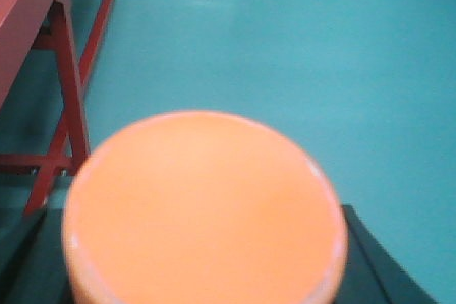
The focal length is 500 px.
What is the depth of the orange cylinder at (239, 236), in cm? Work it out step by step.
True size ≈ 4.8 cm
Edges: (62, 236), (347, 236)
Apparent size = 347 − 62 = 285 px
Distance = focal length × true size ÷ apparent size = 500 × 4.8 ÷ 285 = 8.4 cm
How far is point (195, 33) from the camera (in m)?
2.247
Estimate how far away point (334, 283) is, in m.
0.080
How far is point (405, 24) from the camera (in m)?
2.328
